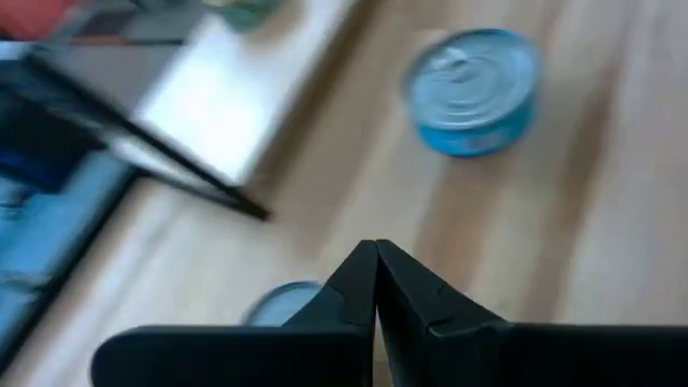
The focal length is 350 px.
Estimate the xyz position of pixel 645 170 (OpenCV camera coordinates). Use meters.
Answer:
(0.161, -0.014, 0.185)

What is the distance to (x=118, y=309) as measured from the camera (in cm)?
30.7

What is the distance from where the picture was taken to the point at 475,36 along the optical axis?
23.6cm

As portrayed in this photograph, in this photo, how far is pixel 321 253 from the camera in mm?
247

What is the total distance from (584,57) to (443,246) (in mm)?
161

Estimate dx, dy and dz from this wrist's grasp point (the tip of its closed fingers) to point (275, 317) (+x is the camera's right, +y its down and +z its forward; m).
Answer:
(-0.051, 0.051, 0.093)

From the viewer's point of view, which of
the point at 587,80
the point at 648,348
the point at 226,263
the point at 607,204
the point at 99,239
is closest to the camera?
the point at 648,348

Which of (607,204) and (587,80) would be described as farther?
(587,80)

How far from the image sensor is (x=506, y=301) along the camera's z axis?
0.184 m

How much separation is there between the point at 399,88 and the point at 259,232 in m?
0.164

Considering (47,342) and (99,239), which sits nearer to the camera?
(47,342)

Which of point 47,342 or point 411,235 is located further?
point 47,342

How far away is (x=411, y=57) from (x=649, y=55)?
0.527 feet

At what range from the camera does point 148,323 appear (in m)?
0.284

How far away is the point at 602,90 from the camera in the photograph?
0.215m

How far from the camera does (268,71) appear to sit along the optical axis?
301 mm

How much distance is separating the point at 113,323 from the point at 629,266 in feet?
1.229

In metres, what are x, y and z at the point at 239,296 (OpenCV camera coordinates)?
(-0.080, 0.074, 0.259)

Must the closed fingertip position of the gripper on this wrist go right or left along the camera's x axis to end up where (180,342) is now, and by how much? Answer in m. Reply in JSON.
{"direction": "left", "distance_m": 0.027}

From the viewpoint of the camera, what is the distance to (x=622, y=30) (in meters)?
0.229

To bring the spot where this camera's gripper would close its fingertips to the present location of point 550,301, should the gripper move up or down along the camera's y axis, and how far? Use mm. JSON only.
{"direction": "down", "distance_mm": 34}

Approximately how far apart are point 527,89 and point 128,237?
37.1 cm

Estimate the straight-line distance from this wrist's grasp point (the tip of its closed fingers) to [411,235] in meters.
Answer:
0.120

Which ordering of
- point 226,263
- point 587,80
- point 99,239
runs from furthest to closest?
1. point 99,239
2. point 226,263
3. point 587,80

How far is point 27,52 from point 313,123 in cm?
19.9

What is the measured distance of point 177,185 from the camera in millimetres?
353

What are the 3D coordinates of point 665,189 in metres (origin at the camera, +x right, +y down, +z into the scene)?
(0.165, -0.004, 0.177)
